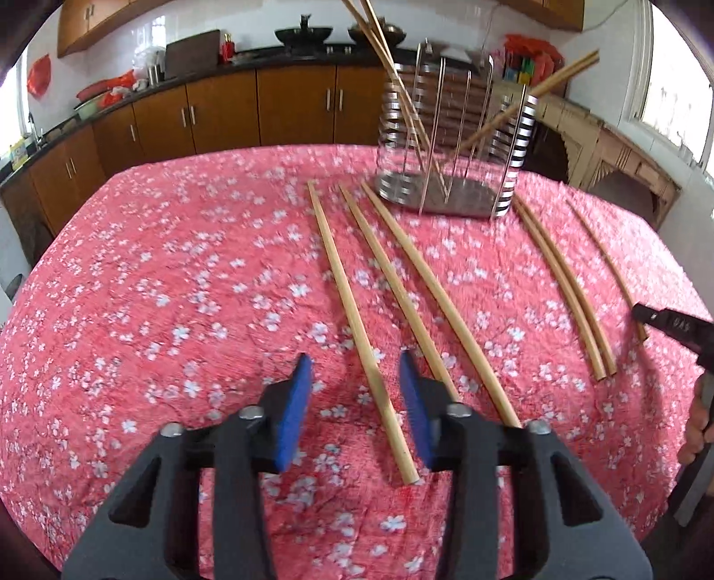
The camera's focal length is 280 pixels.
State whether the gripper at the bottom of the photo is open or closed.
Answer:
The gripper is open, with a gap between its two fingers.
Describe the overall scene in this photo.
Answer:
A table covered with a red floral cloth stands in a kitchen, with several wooden chopsticks lying on it and a metal wire holder containing a few more. Black gripper fingers with blue tips reach in from the bottom edge, and another gripper held by a hand is at the right. Brown cabinets and a dark countertop with cookware line the background.
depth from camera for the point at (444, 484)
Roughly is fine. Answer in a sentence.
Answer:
The distance from the camera to the point at (444, 484) is 9 cm.
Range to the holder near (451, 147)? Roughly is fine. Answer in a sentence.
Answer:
In this image, the depth of the holder near (451, 147) is roughly 20 cm.
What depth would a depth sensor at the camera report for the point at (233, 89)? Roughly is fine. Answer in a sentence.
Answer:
Relative to the camera, the point at (233, 89) sits at a depth of 93 cm.
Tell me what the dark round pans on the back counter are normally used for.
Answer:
They are normally used for cooking food.
